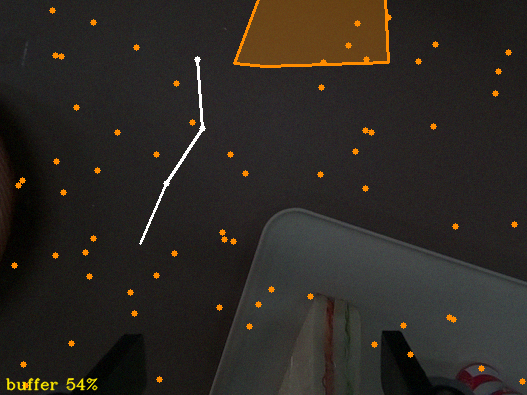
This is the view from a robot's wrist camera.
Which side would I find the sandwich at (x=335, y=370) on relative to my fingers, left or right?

Hmm, right.

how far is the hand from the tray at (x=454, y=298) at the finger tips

Close to 30 centimetres.

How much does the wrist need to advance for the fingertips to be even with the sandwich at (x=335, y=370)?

Around 17 centimetres forward.

